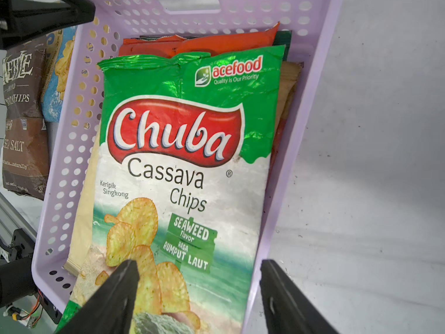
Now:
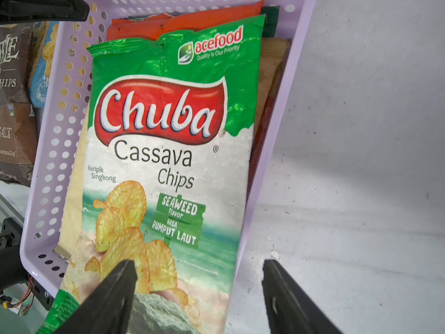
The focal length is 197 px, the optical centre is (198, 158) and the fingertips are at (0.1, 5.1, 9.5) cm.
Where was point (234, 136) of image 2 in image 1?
[250, 164]
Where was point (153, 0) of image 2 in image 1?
[165, 22]
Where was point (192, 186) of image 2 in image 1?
[204, 209]
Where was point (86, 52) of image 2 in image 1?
[98, 70]
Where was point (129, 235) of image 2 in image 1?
[140, 252]
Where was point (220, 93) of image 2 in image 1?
[236, 119]
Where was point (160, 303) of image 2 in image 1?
[172, 325]
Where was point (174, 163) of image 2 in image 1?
[186, 184]
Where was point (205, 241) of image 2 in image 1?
[217, 267]
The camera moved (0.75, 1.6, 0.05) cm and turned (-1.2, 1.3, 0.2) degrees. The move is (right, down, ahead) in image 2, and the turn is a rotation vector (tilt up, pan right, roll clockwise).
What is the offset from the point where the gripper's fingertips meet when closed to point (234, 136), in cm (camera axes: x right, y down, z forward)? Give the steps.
In image 1: (250, 164)
Lens distortion: small, but non-square pixels can throw off triangulation
Depth by eye ≈ 15.2 cm
Right of the camera ≈ 2.8 cm
Down from the camera ≈ -1.5 cm
Offset = (right, down, depth) - fingertips = (2.8, -1.5, 15.2) - (0.1, 5.1, 9.5) = (2.7, -6.6, 5.7) cm
If I closed now, would that point be between the fingertips? no
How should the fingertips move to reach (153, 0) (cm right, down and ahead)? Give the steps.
In image 1: (165, 22)
Lens distortion: small
Without the rotation = (165, 22) rotated by (1.2, -1.3, -0.2) degrees = (159, 15)
Parallax in y = 15 - 0 = 15 px
Pixels from centre = 15 - 158 = -143 px
Depth = (focal length · move down - pixels from centre · move ahead) / parallax = (197 · 1.6 - (-143) · 0.05) / 15 = (315.2 - (-7.15)) / 15 = 322.35 / 15 = 21.5 cm
Right of the camera ≈ -5.0 cm
Down from the camera ≈ -16.1 cm
Offset = (right, down, depth) - fingertips = (-5.0, -16.1, 21.5) - (0.1, 5.1, 9.5) = (-5.1, -21.2, 12.0) cm
If I closed now, would that point be between the fingertips? no
